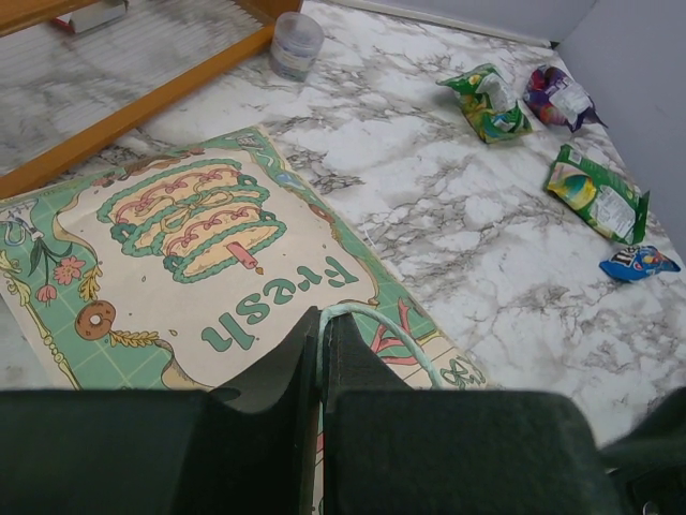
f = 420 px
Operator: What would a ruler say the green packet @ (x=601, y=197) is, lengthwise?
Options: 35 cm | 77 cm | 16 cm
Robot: 16 cm
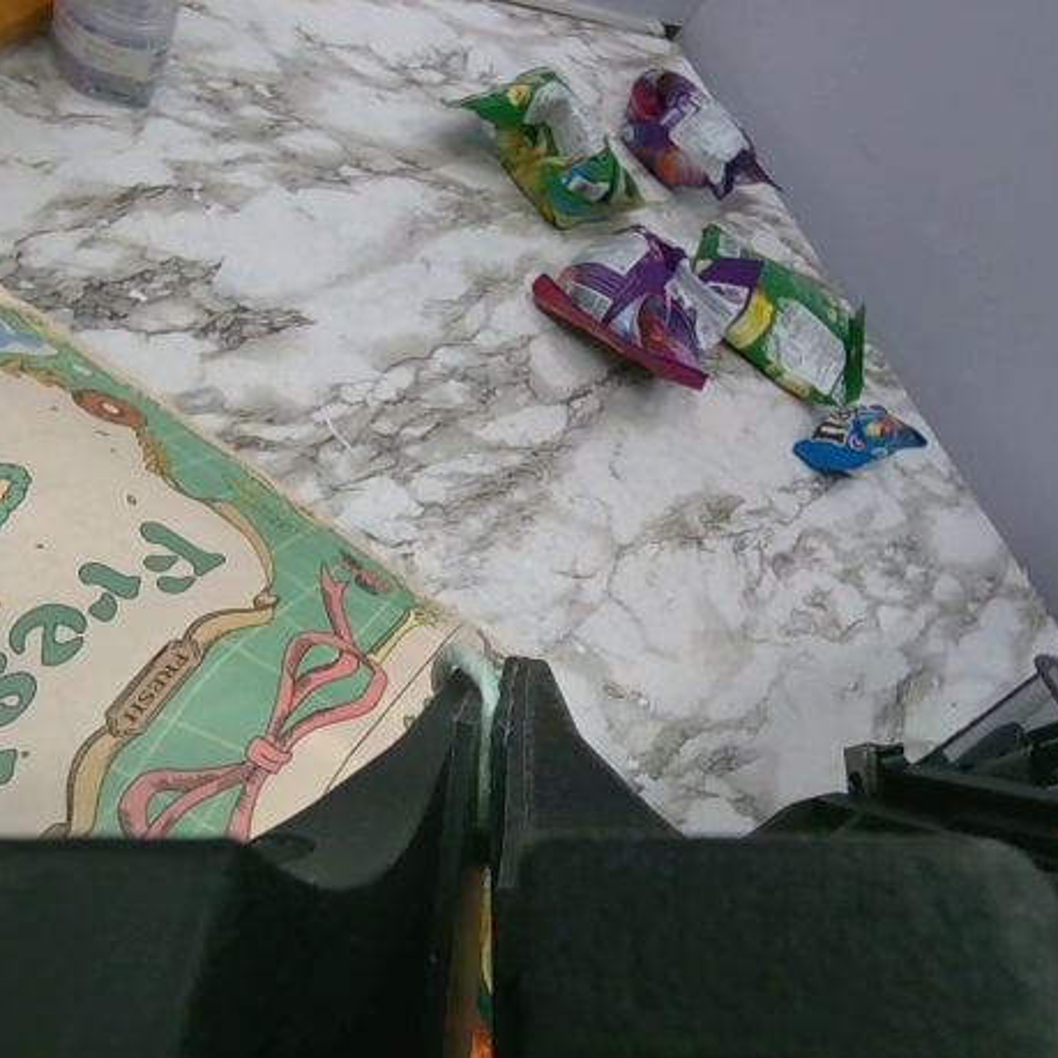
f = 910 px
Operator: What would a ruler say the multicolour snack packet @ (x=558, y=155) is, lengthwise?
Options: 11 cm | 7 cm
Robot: 11 cm
